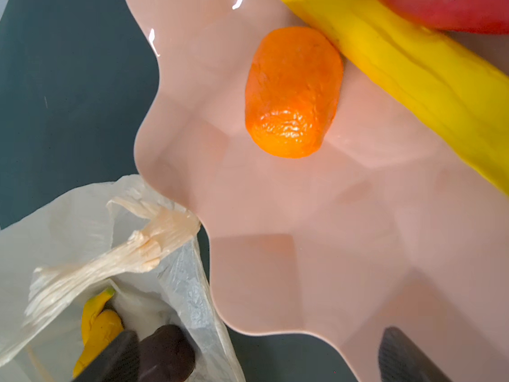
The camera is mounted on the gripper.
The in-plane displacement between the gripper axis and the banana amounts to 3.0 inches right and 2.3 inches up.
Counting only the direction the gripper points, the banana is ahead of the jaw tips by 2.2 inches.
